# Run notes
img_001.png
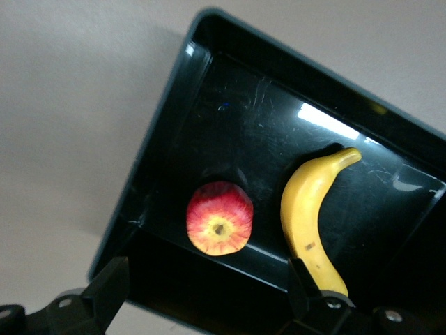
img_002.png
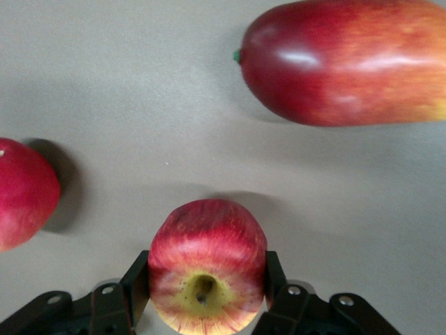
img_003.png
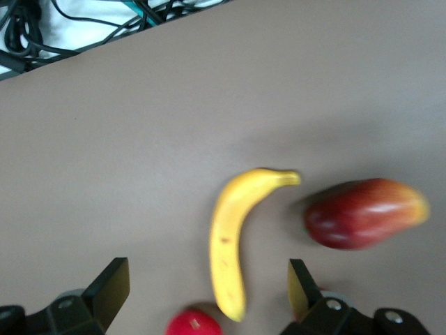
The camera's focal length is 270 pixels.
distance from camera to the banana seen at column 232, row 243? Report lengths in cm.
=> approximately 30.4 centimeters
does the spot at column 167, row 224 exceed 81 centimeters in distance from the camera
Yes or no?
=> no
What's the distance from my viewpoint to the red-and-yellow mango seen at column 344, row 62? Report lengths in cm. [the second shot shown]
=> approximately 12.1 centimeters
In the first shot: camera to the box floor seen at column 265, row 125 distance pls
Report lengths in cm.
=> approximately 29.2 centimeters
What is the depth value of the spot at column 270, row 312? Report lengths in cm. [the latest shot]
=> approximately 34.0 centimeters
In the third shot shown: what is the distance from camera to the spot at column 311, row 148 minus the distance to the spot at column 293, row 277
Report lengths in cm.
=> approximately 18.6 centimeters
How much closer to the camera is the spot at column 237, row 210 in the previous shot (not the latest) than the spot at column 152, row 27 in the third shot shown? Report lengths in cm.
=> 18.9 centimeters
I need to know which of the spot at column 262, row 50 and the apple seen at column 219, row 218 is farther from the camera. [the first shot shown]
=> the apple seen at column 219, row 218
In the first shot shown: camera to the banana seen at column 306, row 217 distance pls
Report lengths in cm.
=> approximately 27.9 centimeters
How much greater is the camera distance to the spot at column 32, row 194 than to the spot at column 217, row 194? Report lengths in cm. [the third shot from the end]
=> approximately 6.1 centimeters
